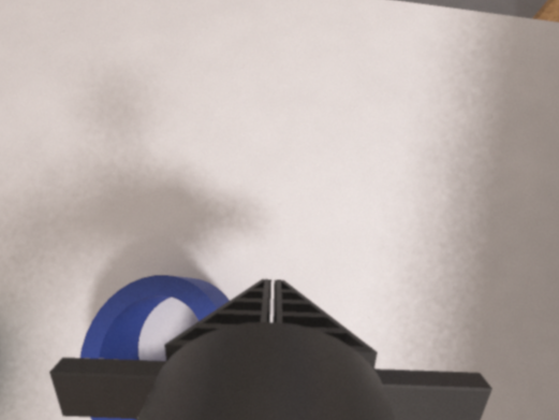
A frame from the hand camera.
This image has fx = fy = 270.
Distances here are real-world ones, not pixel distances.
The estimated distance from the spot at (24, 131) to the spot at (397, 99) is 0.43 m.
Looking through the camera, the spot at (546, 127) is about 0.26 m away.
The spot at (438, 321) is at a depth of 0.22 m.
Seen from the camera, the spot at (358, 326) lies at a depth of 0.22 m.
The camera is separated from the spot at (397, 99) by 0.28 m.
